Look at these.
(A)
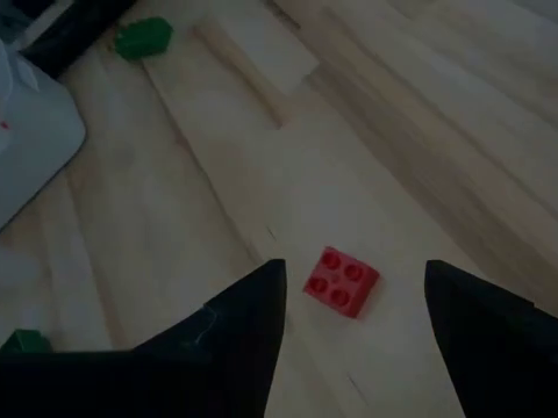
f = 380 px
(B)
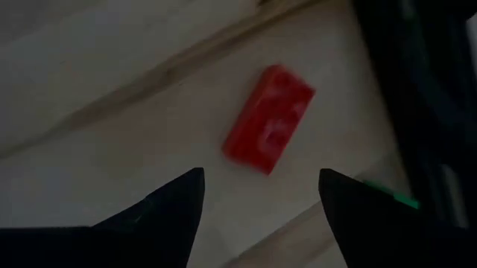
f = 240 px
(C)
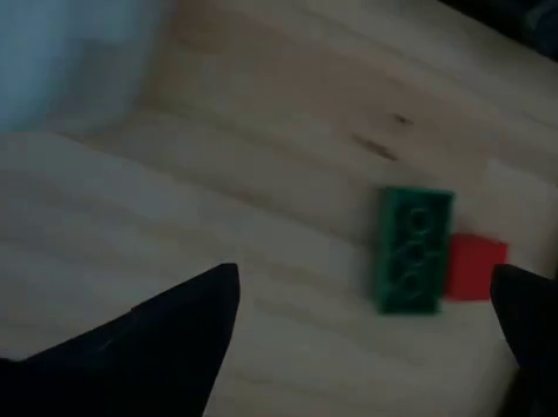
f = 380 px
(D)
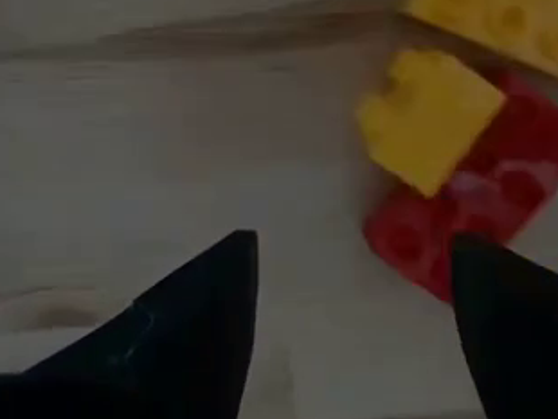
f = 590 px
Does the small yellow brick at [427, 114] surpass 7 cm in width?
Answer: No.
